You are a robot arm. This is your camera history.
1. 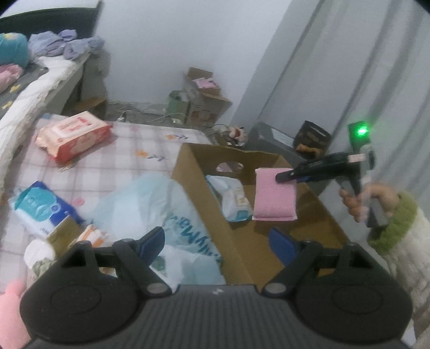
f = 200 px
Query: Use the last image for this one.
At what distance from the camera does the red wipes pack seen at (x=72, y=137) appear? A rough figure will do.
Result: 35 cm
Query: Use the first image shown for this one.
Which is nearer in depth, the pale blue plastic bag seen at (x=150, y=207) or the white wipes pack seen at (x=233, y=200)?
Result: the pale blue plastic bag
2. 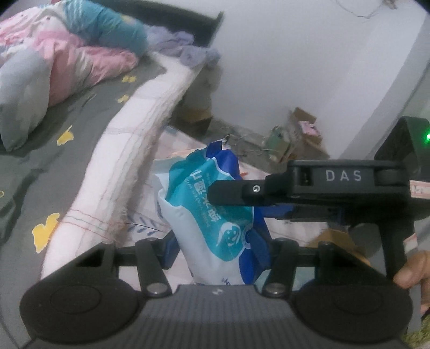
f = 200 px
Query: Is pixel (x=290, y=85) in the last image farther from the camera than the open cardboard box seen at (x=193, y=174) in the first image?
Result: yes
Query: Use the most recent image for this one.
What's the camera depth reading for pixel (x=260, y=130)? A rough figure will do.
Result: 198 cm
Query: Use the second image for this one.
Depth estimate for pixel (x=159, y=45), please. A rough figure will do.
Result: 114 cm
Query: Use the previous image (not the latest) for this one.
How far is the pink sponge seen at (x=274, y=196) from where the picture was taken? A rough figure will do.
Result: 36 cm
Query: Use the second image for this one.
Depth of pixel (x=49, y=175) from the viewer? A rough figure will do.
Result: 26 cm
